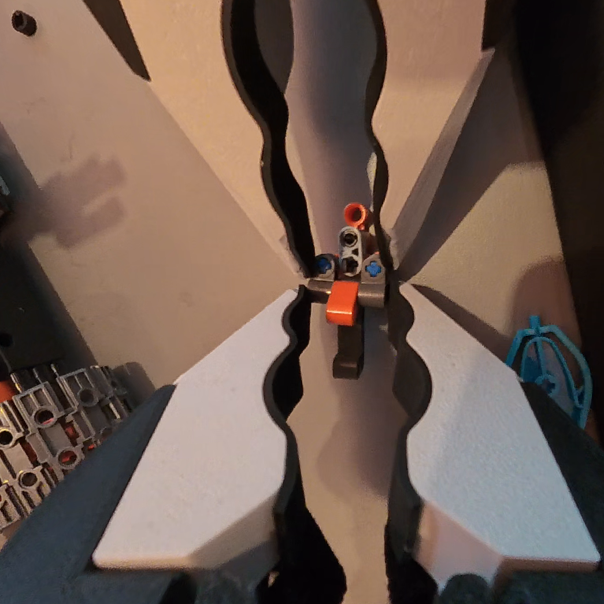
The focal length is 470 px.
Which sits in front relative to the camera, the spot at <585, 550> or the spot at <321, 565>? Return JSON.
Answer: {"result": "spot at <585, 550>"}
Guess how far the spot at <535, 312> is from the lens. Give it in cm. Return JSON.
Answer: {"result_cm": 14.4}
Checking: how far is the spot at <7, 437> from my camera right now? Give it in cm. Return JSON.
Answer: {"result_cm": 16.8}
